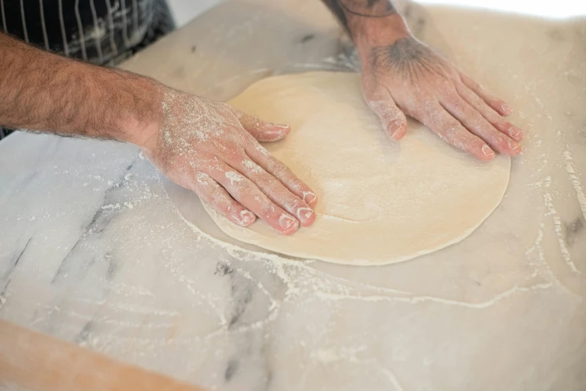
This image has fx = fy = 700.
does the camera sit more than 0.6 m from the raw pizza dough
yep

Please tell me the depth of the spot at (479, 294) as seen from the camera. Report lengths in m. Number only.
0.650

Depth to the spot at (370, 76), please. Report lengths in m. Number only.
0.839

